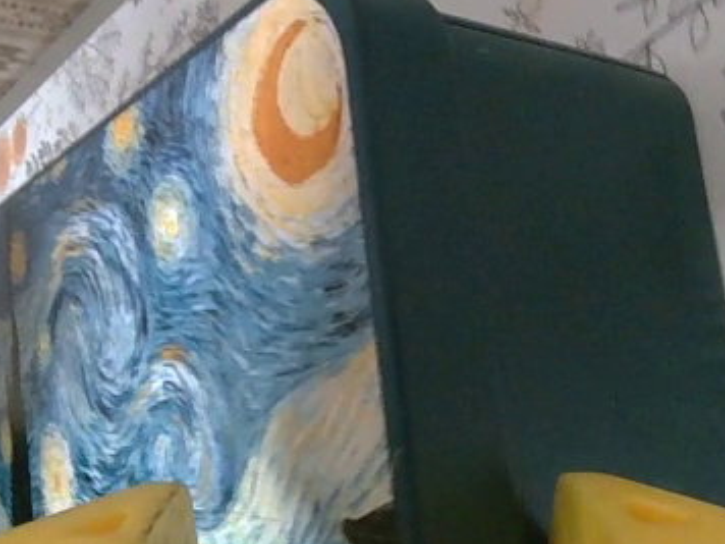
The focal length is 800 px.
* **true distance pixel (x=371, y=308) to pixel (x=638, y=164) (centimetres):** 6
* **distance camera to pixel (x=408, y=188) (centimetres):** 9
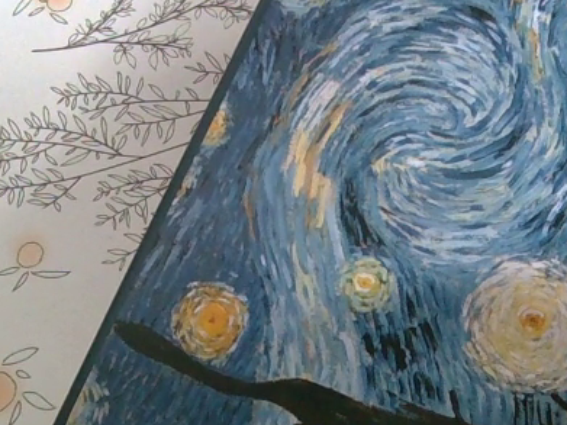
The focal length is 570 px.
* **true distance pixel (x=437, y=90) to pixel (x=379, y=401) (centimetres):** 6
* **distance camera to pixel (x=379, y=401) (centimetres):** 9
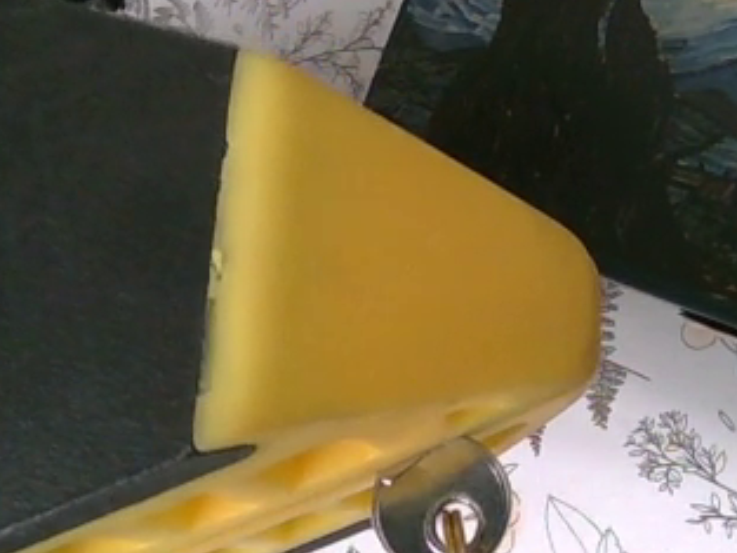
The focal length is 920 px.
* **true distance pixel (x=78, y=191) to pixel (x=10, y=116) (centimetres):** 1
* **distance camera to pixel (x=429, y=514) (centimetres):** 10
